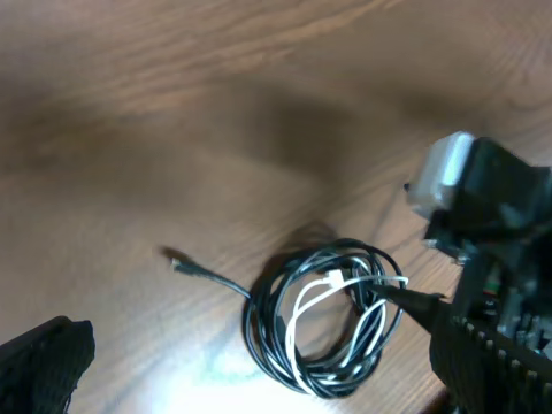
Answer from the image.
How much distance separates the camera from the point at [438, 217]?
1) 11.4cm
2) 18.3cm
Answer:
2
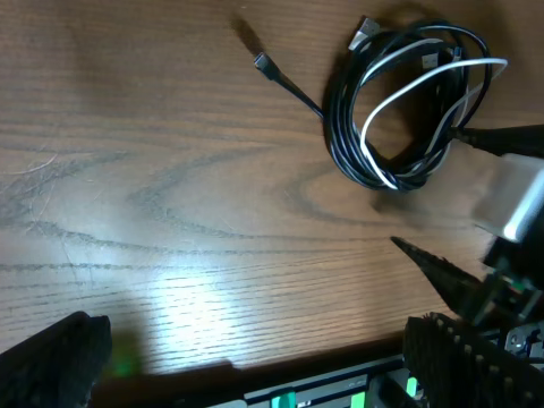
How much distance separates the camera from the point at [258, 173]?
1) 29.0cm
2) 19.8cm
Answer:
1
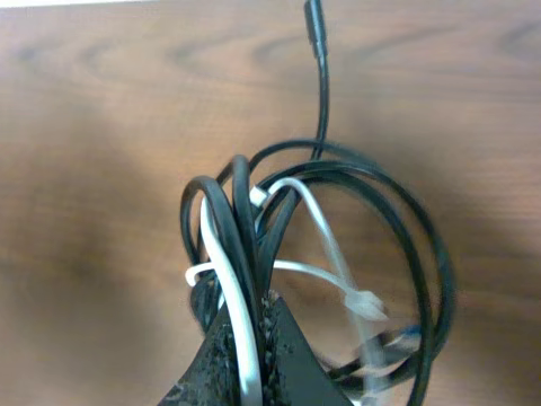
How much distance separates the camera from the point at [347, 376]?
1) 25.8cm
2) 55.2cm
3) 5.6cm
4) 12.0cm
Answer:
1
